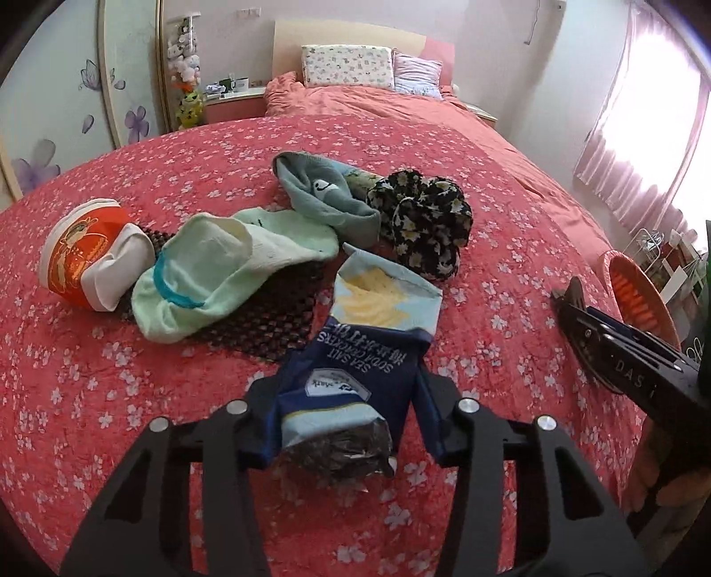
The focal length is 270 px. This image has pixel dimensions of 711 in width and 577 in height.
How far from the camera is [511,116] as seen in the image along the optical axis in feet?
7.275

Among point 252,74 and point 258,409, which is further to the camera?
point 252,74

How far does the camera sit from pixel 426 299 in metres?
0.118

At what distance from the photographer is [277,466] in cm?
9.6

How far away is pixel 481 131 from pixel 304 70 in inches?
48.21

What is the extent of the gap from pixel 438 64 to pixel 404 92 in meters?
0.528

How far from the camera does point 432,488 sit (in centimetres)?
9.7

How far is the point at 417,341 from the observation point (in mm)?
102

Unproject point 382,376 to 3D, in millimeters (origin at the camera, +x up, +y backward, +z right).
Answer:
(-32, -98, 10)

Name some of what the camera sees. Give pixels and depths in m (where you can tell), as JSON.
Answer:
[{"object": "grey-blue sock", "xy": [320, 195], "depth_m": 0.182}, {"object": "mint sock", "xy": [213, 275], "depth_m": 0.132}, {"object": "black mesh mat", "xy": [266, 320]}, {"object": "red flowered bedspread", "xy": [133, 399], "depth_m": 0.097}, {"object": "orange paper cup", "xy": [80, 253]}, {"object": "black flowered cloth", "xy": [422, 221], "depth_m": 0.150}]

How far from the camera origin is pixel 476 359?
142mm

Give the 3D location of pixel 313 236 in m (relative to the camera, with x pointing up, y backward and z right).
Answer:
(0.033, -0.163, -0.026)

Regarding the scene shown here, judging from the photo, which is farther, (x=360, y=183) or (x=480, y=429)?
(x=360, y=183)

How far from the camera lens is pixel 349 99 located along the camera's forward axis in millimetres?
1281

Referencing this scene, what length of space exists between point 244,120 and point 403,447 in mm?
428

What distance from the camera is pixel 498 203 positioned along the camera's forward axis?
258 mm

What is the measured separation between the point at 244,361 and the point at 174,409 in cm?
4.6

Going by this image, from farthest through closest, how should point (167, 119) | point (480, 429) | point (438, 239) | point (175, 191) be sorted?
point (167, 119), point (175, 191), point (438, 239), point (480, 429)
